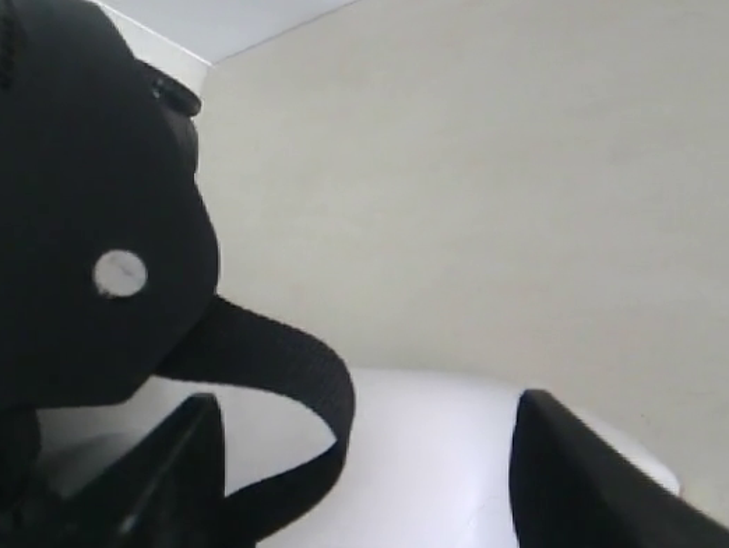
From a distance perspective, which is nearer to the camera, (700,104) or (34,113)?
(34,113)

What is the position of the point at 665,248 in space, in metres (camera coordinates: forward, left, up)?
(0.343, -0.150, 0.013)

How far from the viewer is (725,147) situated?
1.103 ft

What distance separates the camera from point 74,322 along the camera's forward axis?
4.72 inches

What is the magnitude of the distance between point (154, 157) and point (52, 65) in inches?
1.05

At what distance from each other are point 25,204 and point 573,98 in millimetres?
374

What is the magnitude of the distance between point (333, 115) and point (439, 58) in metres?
0.150

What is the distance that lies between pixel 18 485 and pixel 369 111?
53.0cm

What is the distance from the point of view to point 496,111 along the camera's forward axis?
48.3 cm

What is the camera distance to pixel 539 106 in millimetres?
450

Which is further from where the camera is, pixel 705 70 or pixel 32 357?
pixel 705 70

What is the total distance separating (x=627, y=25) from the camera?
415mm

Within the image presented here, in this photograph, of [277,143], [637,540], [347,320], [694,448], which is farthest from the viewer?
[277,143]

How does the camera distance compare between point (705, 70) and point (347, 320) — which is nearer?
point (705, 70)

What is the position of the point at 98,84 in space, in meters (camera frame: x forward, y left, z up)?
(0.141, 0.054, 0.039)

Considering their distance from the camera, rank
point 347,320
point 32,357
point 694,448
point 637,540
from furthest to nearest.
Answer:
point 347,320
point 694,448
point 32,357
point 637,540

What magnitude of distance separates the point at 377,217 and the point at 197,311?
1.411 ft

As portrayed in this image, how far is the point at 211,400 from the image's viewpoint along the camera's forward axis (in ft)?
0.367

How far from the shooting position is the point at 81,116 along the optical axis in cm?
13.5

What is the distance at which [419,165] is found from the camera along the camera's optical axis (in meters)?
0.535

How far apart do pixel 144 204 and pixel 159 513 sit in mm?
66

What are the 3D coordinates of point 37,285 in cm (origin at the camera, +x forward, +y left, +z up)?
(11.8, 5.6, -0.2)

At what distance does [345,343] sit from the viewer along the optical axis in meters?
0.530
